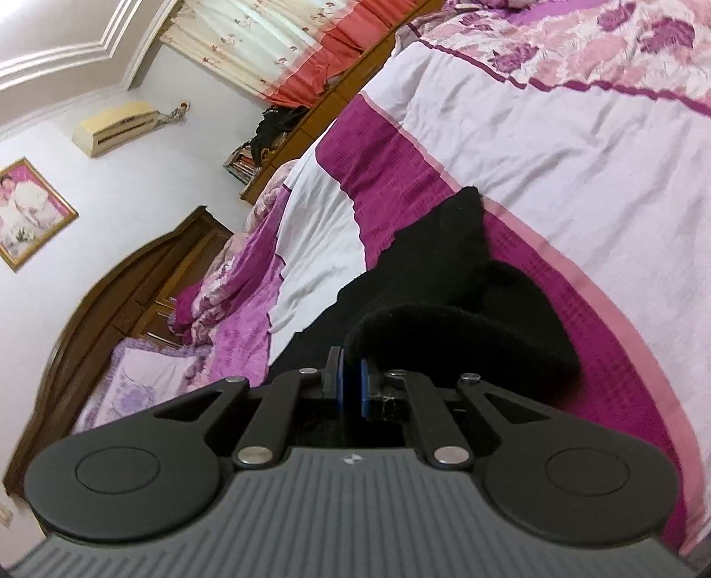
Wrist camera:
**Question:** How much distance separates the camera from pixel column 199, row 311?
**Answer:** 126.3 cm.

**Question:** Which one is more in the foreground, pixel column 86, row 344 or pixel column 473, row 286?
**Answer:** Pixel column 473, row 286.

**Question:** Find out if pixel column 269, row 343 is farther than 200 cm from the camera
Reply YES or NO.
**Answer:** NO.

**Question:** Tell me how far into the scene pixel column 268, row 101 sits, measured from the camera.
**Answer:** 249.4 cm.

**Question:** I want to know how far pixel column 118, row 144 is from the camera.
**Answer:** 200.3 cm.

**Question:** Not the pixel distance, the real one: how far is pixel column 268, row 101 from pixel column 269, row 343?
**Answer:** 249.0 cm.

